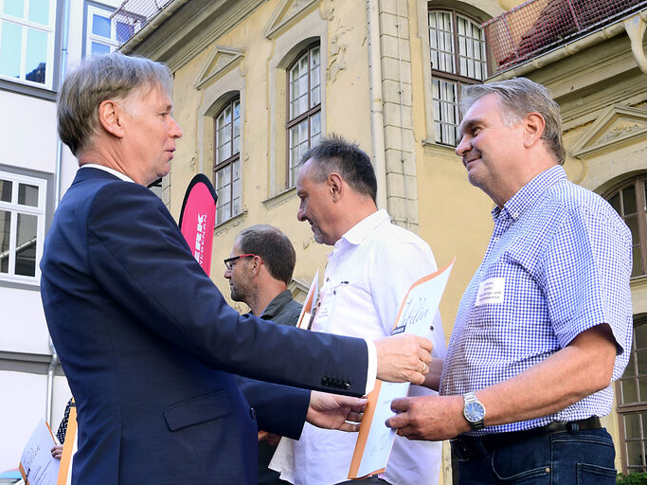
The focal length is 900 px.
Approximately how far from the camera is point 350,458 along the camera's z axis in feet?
10.9

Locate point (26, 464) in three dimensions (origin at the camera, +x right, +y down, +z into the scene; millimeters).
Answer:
(-1604, 1198, 4860)

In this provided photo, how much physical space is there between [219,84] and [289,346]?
14664 millimetres

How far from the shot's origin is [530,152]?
290 cm

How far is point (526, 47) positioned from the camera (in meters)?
11.8

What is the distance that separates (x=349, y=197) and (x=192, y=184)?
26.7 inches

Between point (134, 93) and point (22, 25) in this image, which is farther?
point (22, 25)

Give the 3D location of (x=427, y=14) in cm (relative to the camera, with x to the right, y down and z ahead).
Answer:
(154, -337, 1327)

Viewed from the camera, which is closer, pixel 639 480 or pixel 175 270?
pixel 175 270

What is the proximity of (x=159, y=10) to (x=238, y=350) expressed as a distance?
1629 centimetres

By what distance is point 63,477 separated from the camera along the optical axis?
359 centimetres

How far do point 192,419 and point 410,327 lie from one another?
2.08 ft

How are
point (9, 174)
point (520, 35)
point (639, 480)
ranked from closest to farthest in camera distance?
1. point (639, 480)
2. point (520, 35)
3. point (9, 174)

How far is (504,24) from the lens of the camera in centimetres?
1204

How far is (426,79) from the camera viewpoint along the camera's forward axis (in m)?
12.7

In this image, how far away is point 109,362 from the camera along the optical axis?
223cm

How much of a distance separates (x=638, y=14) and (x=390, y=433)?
8899 mm

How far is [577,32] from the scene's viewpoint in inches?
436

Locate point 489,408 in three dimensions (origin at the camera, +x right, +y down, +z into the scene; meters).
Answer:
(0.43, 0.43, 2.33)

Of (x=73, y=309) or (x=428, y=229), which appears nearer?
(x=73, y=309)

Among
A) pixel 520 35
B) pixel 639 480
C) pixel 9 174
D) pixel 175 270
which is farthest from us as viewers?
pixel 9 174

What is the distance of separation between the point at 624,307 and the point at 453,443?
662mm

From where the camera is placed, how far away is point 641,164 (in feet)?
34.8
